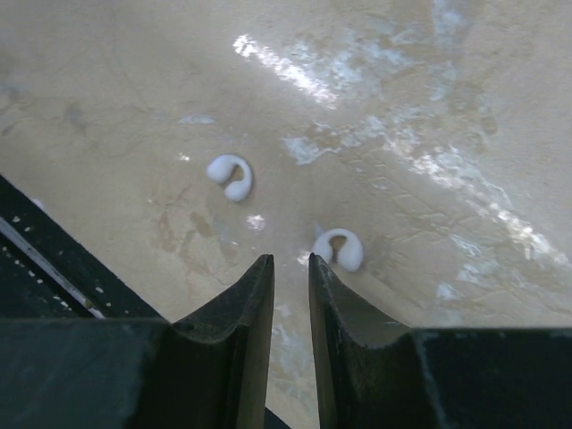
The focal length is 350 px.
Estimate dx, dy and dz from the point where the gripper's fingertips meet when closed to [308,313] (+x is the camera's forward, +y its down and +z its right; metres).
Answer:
(0.058, 0.037, 0.011)

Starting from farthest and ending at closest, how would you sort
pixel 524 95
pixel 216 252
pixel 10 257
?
pixel 10 257 > pixel 216 252 > pixel 524 95

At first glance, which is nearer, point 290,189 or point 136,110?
point 290,189

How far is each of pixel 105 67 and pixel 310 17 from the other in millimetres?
139

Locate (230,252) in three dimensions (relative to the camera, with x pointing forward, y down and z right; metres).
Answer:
(0.217, 0.020, -0.039)

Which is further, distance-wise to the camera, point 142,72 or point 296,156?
point 142,72

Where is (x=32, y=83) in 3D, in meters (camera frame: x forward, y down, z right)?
(0.245, -0.096, -0.184)

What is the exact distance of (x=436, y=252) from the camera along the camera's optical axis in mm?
189

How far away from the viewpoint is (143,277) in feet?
0.761

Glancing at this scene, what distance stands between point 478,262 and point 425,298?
34 mm

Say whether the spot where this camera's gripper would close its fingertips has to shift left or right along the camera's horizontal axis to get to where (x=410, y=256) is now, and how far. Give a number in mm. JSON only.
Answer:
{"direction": "right", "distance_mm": 66}

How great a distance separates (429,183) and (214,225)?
12.8cm

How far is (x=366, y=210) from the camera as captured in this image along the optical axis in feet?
0.644

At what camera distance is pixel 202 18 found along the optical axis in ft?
0.699

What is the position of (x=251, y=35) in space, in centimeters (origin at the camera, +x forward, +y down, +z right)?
(20.7, -10.9, -2.5)

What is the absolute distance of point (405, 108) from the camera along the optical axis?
189 millimetres

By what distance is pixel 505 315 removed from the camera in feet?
0.598

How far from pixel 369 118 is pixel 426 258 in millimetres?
83

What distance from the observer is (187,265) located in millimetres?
224

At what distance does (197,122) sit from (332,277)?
14.9 cm

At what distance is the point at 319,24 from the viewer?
0.646 feet

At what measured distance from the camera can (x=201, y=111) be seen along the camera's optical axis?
0.709 feet

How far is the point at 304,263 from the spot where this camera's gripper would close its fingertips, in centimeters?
5.8

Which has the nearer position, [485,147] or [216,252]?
[485,147]

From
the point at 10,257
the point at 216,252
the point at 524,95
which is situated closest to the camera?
the point at 524,95

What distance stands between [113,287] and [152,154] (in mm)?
95

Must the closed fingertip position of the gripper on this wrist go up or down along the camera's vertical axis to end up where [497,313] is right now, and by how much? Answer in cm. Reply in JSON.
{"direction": "down", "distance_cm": 3.1}
